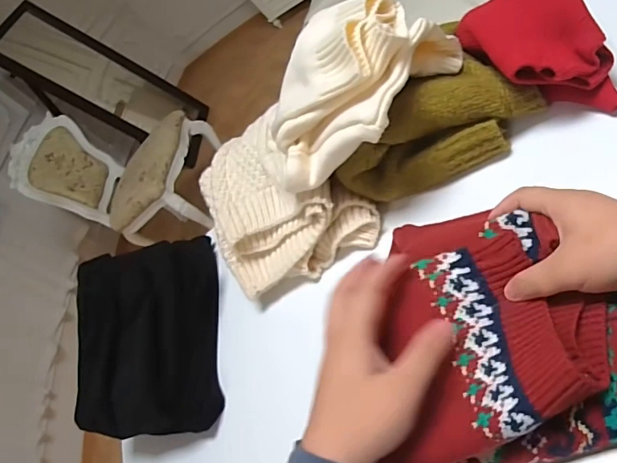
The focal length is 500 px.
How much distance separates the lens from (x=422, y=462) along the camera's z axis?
325mm

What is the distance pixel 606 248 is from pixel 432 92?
0.881 feet

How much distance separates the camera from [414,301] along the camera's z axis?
1.264 feet

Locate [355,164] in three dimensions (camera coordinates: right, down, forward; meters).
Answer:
(0.048, -0.071, 0.531)

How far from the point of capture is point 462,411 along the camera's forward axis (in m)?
0.319

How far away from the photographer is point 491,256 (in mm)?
364

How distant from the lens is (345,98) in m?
0.479

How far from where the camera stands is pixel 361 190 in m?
0.556

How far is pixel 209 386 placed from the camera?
64.8 cm

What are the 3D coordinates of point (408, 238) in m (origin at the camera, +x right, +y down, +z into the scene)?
(0.096, 0.006, 0.467)

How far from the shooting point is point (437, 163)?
20.29 inches

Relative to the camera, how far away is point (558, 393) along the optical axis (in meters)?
0.266

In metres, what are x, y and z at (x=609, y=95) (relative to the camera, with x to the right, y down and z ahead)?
(0.290, -0.153, 0.426)
